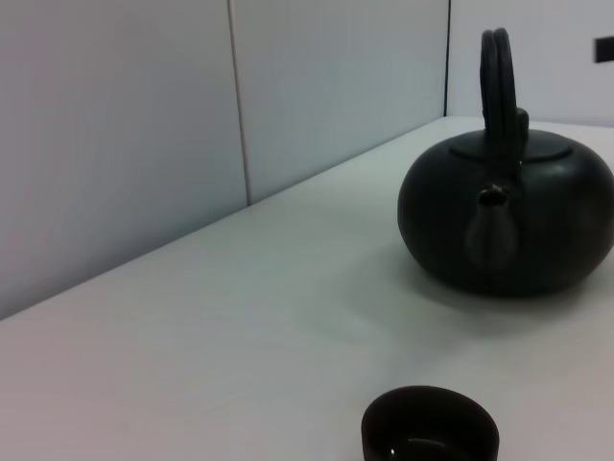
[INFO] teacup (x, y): (431, 423)
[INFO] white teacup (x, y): Not in the image
